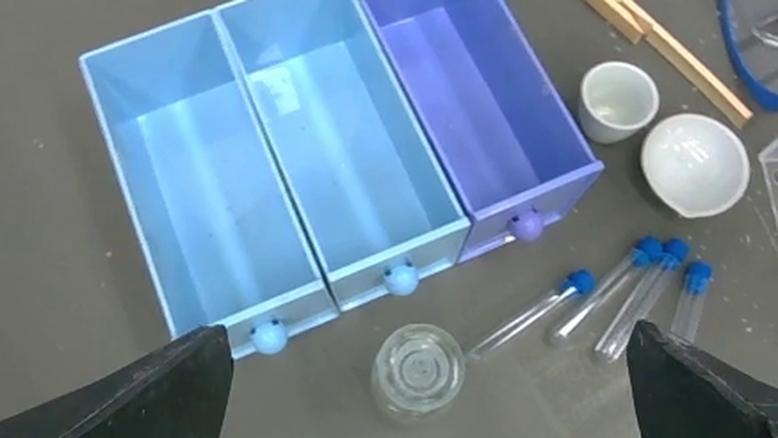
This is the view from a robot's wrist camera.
**Hey, quick one: is the blue cap at pixel x=581, y=280 or the white dish at pixel x=695, y=162 closer to the gripper's fingertips?**
The blue cap.

**Would a person carrying the blue three-compartment plastic organiser at pixel x=283, y=182 over to the blue cap at pixel x=581, y=280 have to move it toward the right or the left side of the photo?**
Right.

**Is the gripper's fingertip position past the blue three-compartment plastic organiser at pixel x=283, y=182 after moving 400 millimeters forward?**
Yes.

